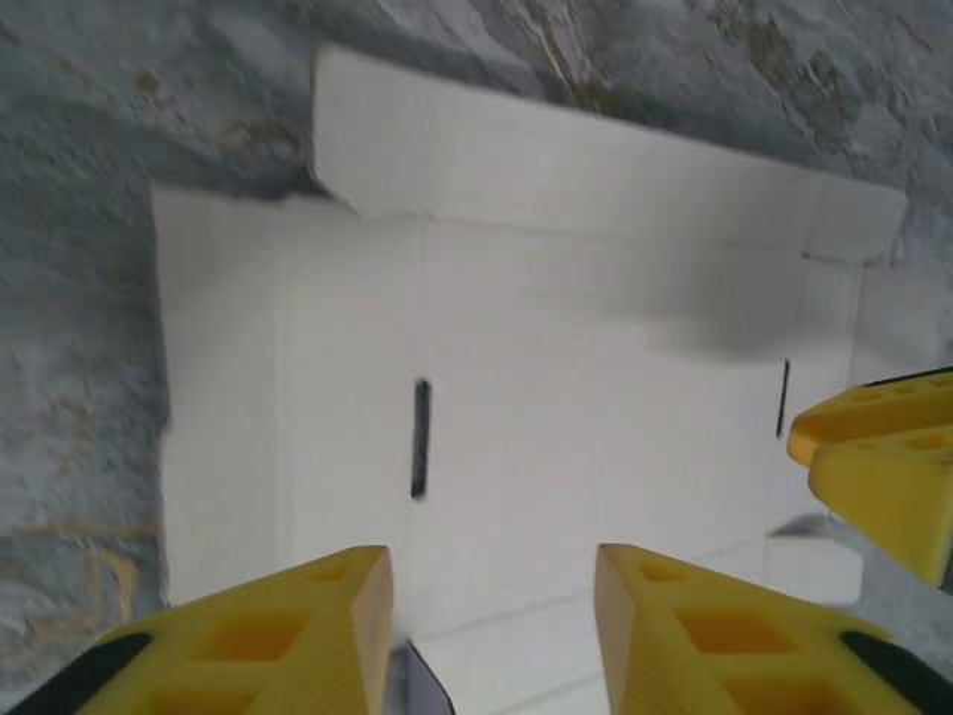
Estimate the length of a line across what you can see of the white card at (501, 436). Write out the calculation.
Real size: about 20.5 cm
Endpoints: (441, 674), (583, 115)
Size in pixels = sqrt((583 - 441)^2 + (674 - 115)^2) = 577 px
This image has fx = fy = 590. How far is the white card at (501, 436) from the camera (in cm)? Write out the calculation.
Depth = focal length * real size / size in pixels = 590 * 20.5 / 577 = 21.0 cm
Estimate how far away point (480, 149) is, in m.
0.194
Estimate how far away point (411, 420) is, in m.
0.193
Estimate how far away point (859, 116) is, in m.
0.312
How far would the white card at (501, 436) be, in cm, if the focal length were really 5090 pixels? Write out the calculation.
Depth = focal length * real size / size in pixels = 5090 * 20.5 / 577 = 180.8 cm
